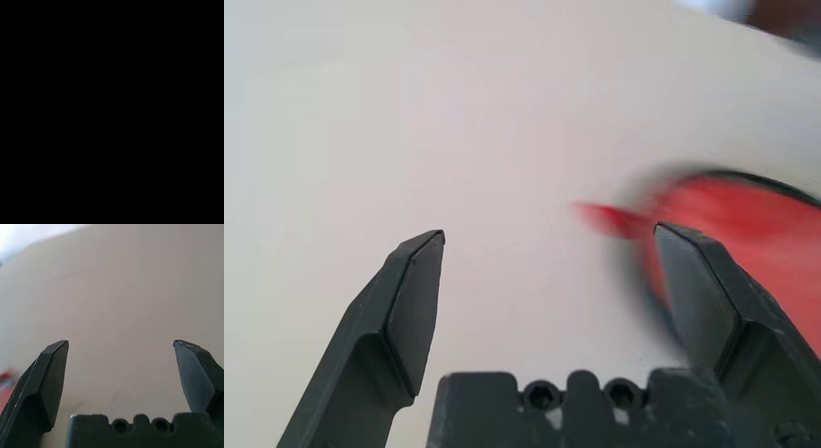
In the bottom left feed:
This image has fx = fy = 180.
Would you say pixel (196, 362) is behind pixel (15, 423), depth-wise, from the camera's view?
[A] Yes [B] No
[A] Yes
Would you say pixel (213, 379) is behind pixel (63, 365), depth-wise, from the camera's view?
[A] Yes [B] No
[B] No
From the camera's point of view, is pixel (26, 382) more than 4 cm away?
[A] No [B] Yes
[B] Yes
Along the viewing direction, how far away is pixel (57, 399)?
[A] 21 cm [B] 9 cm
[B] 9 cm
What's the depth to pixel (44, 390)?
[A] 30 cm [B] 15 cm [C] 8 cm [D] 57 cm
[C] 8 cm
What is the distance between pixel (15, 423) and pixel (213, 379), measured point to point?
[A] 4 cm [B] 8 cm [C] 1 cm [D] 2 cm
[B] 8 cm
